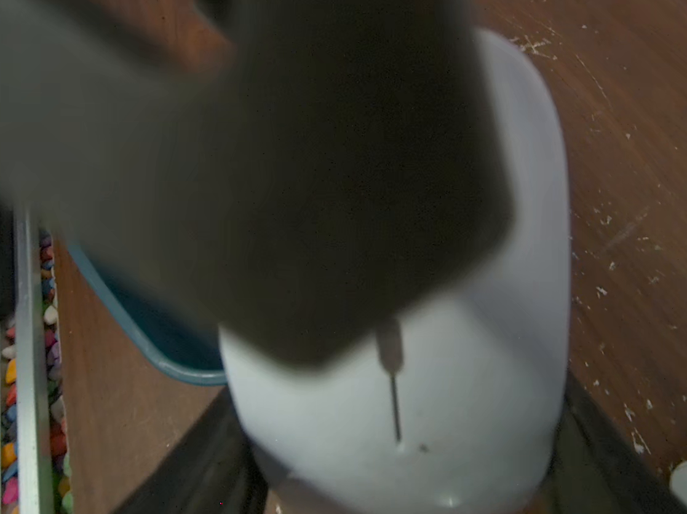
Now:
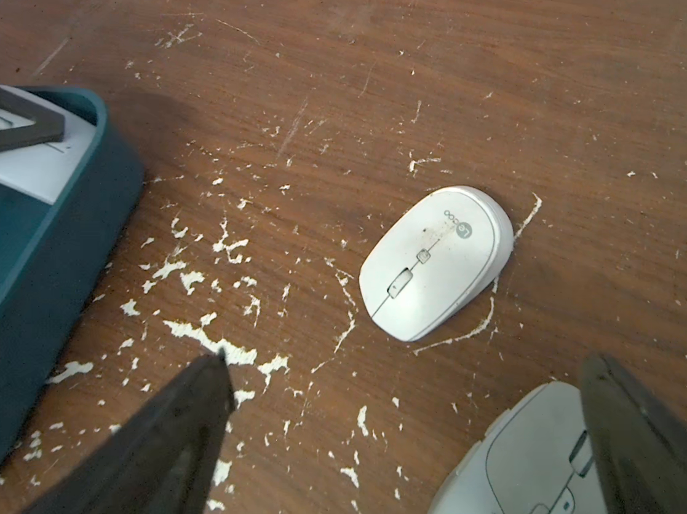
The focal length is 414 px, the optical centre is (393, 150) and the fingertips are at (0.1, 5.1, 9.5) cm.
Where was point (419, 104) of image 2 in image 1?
out of view
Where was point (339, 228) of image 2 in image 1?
[649, 384]
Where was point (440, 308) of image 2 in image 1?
out of view
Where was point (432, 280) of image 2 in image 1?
out of view
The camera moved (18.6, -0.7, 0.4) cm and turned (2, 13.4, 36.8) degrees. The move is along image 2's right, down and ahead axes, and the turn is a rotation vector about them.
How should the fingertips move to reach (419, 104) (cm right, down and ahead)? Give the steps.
Match in image 1: out of view, so can't triangulate
Depth by eye ≈ 33.5 cm
Right of the camera ≈ 2.1 cm
Down from the camera ≈ -3.5 cm
Offset = (right, down, depth) - fingertips = (2.1, -3.5, 33.5) - (0.1, 5.1, 9.5) = (2.0, -8.6, 24.0) cm
Would the fingertips close on that exact spot? no
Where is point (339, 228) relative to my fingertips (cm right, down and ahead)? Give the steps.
Match in image 1: (649, 384)
Lens distortion: small
Corrected for the turn = (649, 384) rotated by (-2, -13.4, -36.8) degrees = (616, 220)
Shift in x = 616 - 339 = 277 px
Pixels from centre = 616 - 393 = 223 px
Depth = (focal length * move right - pixels from centre * move ahead) / shift = (414 * 18.6 - 223 * 0.4) / 277 = (7700.4 - 89.2) / 277 = 7611.2 / 277 = 27.5 cm
Right of the camera ≈ -3.6 cm
Down from the camera ≈ 4.8 cm
Offset = (right, down, depth) - fingertips = (-3.6, 4.8, 27.5) - (0.1, 5.1, 9.5) = (-3.7, -0.3, 18.0) cm
Would the fingertips close on that exact spot? no
